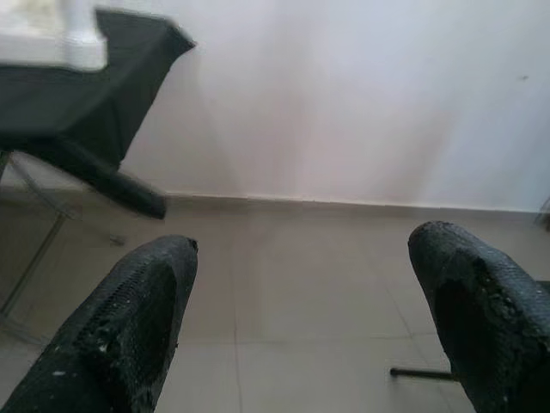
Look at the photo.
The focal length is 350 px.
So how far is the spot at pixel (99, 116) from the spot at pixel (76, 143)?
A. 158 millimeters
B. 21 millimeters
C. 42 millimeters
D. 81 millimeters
D
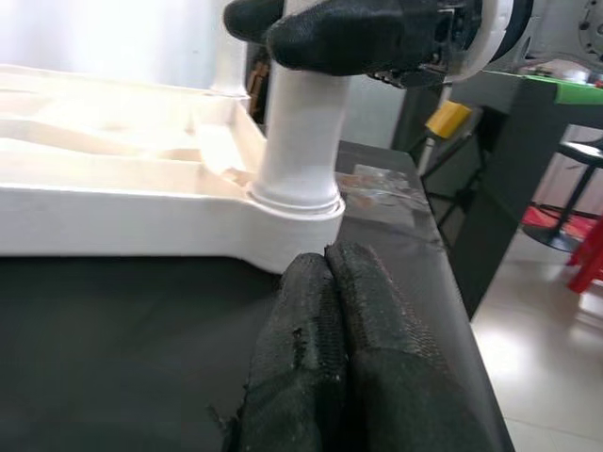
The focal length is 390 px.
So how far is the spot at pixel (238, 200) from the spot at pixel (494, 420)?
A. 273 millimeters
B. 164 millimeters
B
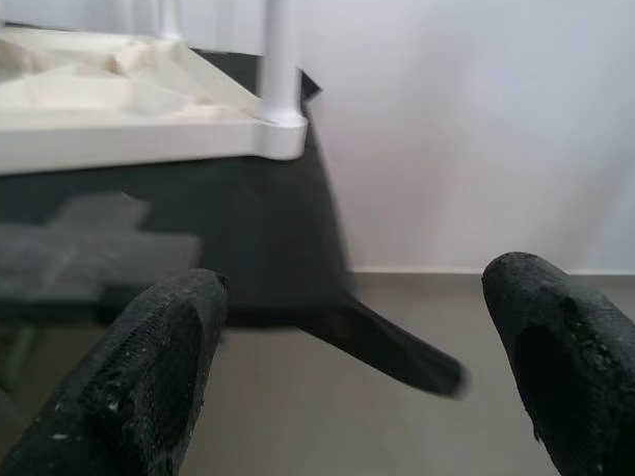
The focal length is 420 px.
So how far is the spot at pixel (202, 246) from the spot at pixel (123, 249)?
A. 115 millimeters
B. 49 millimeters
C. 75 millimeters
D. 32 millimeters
B
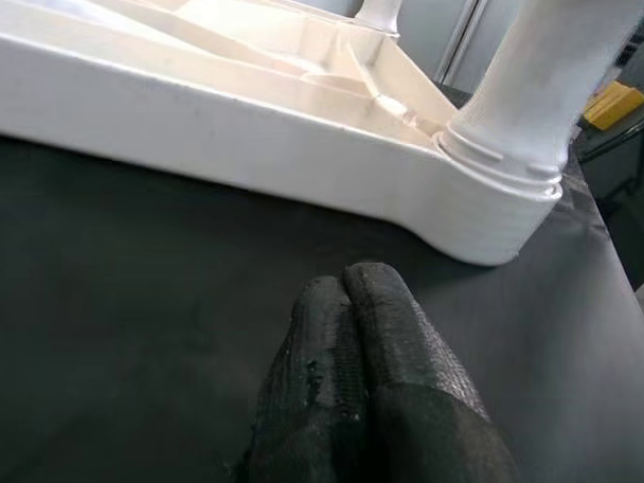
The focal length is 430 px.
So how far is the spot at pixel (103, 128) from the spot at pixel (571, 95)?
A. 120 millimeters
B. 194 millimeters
B
